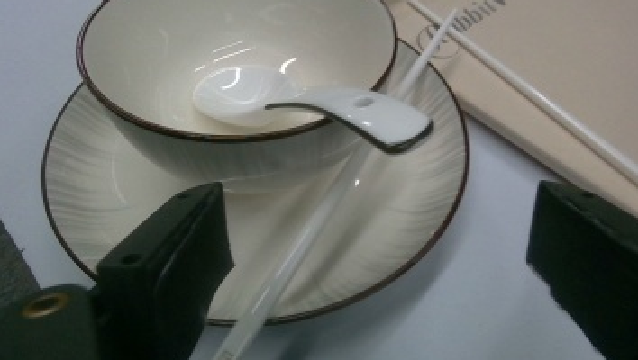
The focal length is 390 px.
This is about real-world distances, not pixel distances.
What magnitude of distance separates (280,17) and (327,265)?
4.62 inches

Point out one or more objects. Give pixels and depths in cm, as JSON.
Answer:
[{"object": "bowl", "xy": [227, 44], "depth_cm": 18.8}, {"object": "spoon", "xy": [318, 105], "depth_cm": 11.9}]

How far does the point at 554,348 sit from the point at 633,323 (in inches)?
4.18

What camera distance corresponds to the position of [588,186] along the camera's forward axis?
188 mm

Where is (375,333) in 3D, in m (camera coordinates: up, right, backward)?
(-0.062, 0.023, -0.157)

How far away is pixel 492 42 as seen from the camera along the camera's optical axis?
0.260m

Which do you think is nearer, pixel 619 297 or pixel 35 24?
pixel 619 297

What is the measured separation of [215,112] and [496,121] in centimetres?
14.7

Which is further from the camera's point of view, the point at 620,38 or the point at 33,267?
the point at 620,38

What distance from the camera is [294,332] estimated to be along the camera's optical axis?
0.157 metres

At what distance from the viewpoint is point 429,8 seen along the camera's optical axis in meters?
0.280

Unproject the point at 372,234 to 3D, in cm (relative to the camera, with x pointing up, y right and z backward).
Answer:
(-2.4, 2.4, -17.1)

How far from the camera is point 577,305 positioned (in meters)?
0.078

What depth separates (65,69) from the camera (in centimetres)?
24.2

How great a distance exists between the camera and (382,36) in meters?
0.155

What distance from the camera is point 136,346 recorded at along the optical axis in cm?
6.8

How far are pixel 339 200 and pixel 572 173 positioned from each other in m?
0.120

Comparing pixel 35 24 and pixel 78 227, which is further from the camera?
pixel 35 24
